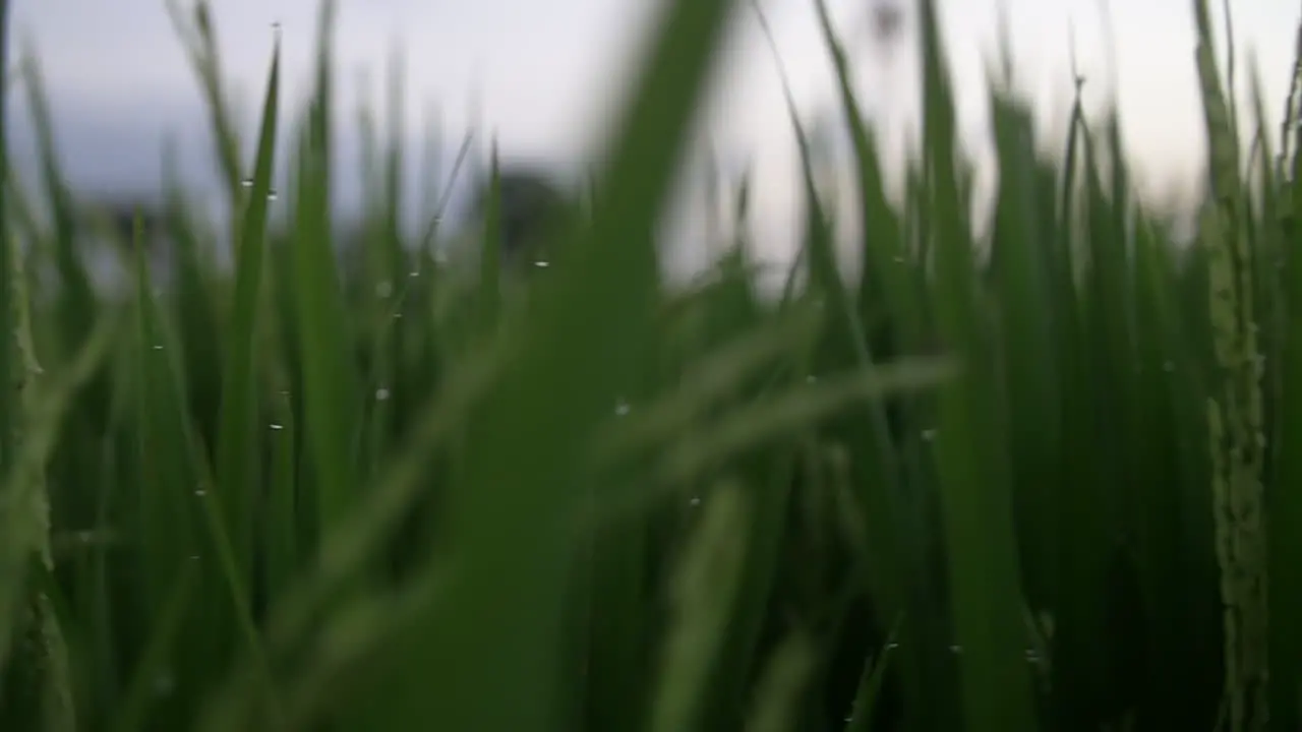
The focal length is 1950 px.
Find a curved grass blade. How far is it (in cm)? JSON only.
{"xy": [244, 351], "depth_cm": 63.5}
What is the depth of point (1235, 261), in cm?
62.1
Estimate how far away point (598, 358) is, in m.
0.373
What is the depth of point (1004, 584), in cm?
61.4
